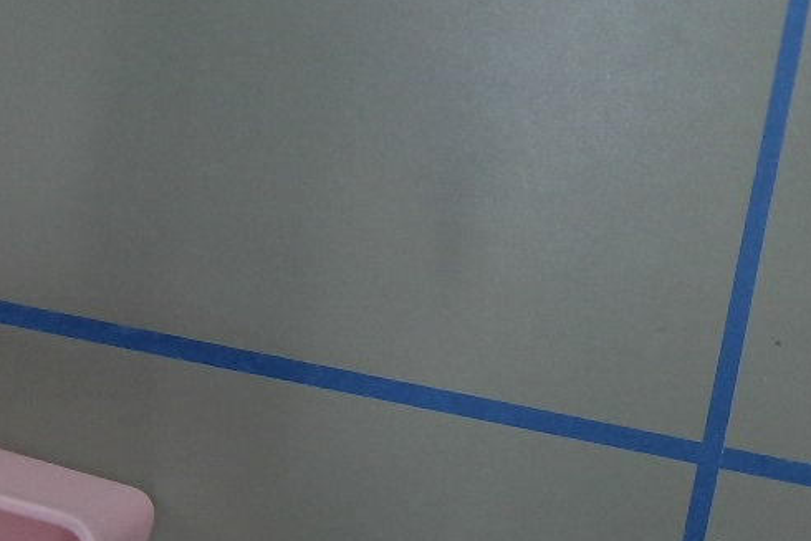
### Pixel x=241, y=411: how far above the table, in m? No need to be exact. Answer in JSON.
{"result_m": 0.00}

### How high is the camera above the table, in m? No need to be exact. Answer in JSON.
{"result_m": 0.35}

